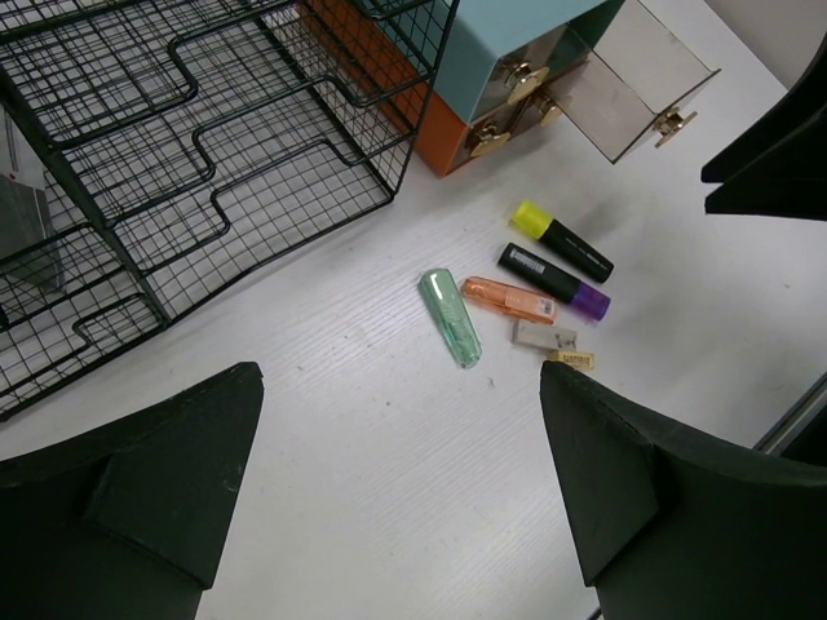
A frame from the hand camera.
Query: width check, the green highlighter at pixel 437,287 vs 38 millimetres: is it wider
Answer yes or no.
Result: No.
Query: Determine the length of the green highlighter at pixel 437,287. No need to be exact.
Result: I make the green highlighter at pixel 437,287 about 86 millimetres.
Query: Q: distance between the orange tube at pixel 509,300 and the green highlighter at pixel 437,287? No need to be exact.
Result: Straight line: 64 millimetres.
